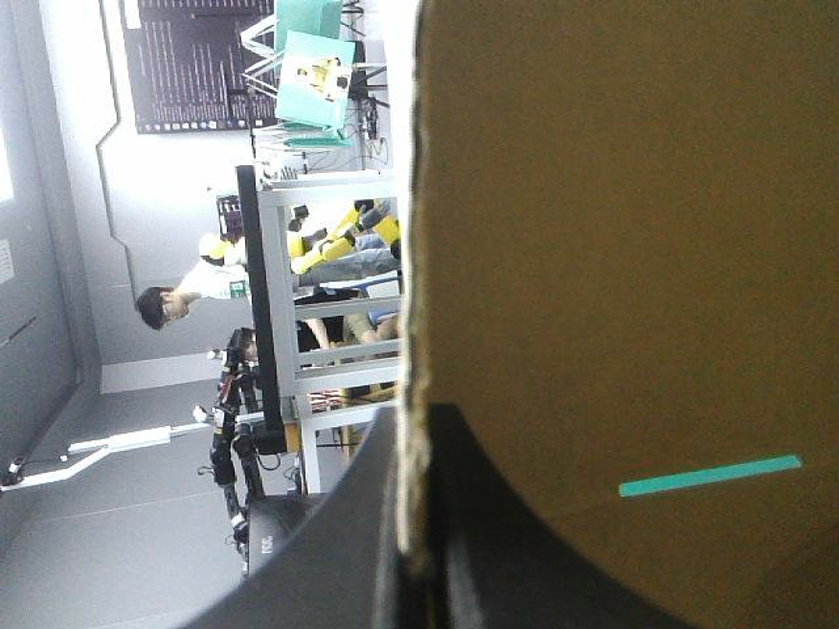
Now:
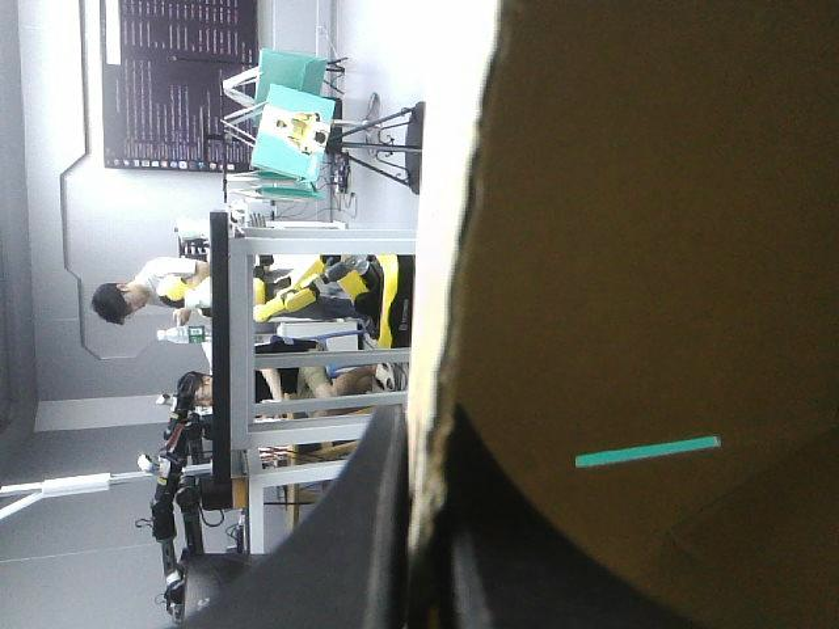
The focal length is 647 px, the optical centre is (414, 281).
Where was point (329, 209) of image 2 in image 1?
[360, 157]
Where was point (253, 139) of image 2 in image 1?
[276, 90]
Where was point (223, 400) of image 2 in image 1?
[268, 351]
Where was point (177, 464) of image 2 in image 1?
[231, 413]
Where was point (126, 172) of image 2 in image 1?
[158, 136]
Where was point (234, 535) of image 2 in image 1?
[292, 477]
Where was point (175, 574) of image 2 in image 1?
[239, 516]
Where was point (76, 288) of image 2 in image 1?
[124, 255]
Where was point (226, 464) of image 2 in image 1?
[276, 411]
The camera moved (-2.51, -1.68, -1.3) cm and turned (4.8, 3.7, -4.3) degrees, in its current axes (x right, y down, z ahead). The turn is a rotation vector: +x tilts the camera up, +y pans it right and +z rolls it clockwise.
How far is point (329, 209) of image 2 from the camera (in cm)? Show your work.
Match in image 1: (360, 157)
Lens distortion: small
With the camera's turn undone = (360, 157) rotated by (-4.8, -3.7, 4.3) degrees = (326, 207)
Parallax in x = 326 - 329 = -3 px, too small to triangulate
Depth by eye ≈ 559.2 cm
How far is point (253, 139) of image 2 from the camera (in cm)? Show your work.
Match in image 1: (276, 90)
Lens distortion: small
With the camera's turn undone = (276, 90) rotated by (-4.8, -3.7, 4.3) degrees = (248, 134)
Parallax in x = 248 - 253 = -5 px, too small to triangulate
Depth by eye ≈ 346.5 cm
